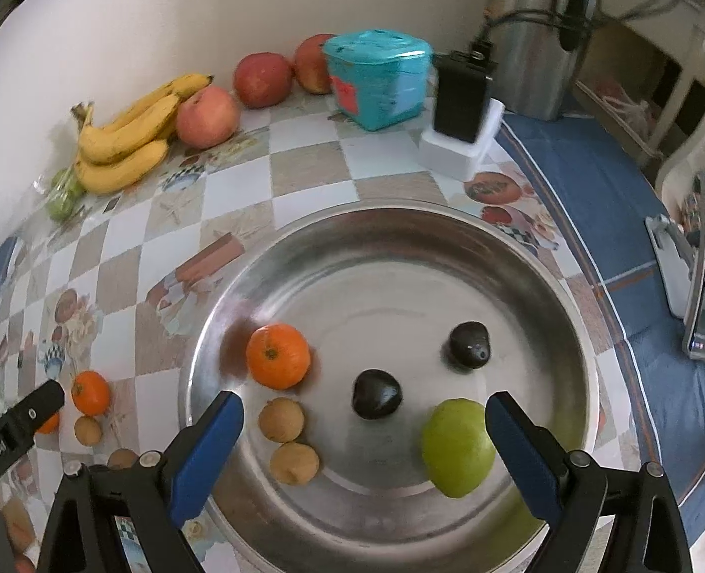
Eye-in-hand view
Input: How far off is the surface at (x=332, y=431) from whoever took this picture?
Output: 16.0 cm
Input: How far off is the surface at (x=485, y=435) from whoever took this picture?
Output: 12.0 cm
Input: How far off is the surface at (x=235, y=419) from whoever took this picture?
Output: 9.7 cm
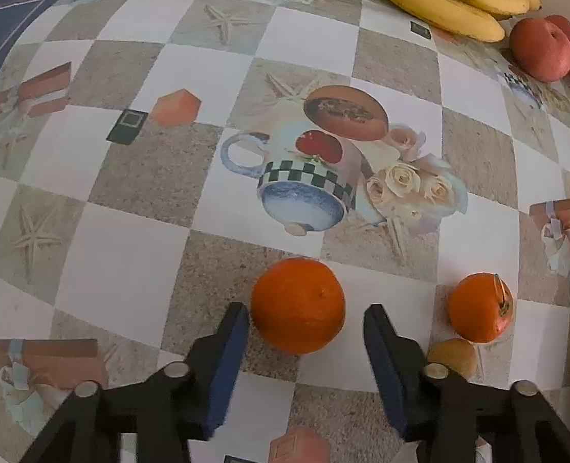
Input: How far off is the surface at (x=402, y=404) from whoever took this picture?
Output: 6.9 cm
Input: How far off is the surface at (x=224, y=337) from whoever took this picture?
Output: 9.2 cm
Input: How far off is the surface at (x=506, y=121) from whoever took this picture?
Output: 19.1 cm
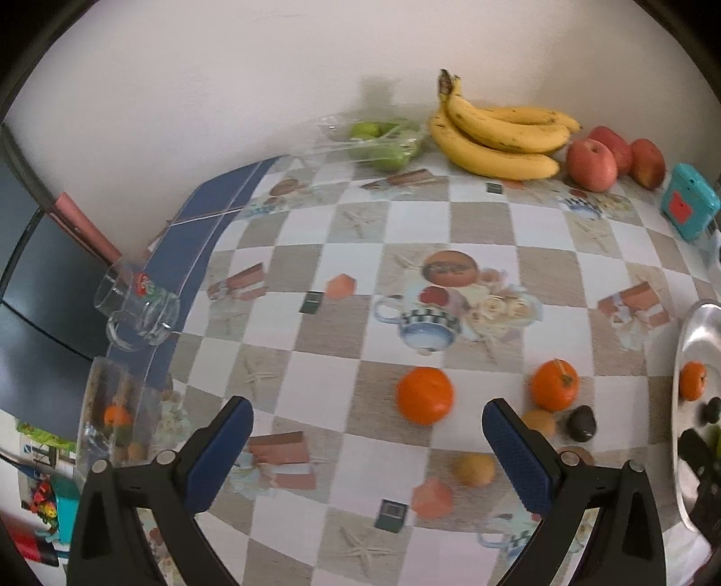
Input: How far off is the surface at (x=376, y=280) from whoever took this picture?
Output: 25.6 cm
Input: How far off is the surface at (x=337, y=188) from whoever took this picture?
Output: 34.0 cm
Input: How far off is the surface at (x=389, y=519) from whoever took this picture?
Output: 15.9 cm
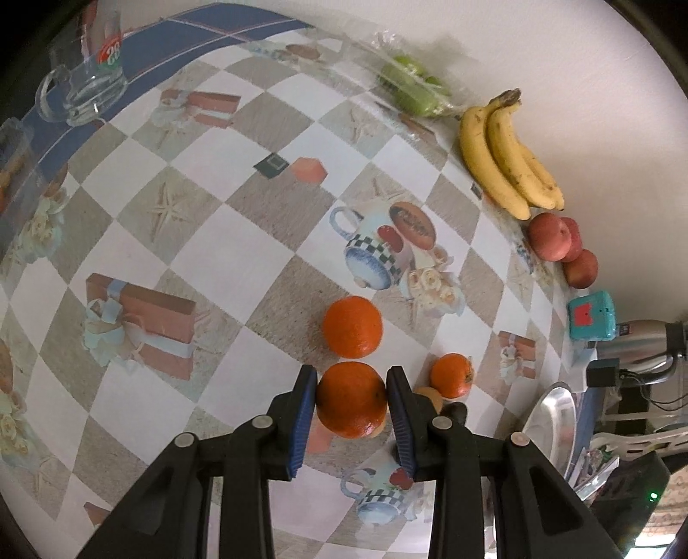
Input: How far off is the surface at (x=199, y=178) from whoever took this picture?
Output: 16.0 cm
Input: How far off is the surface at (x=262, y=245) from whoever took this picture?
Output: 17.2 cm
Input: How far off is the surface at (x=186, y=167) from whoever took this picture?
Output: 15.7 cm
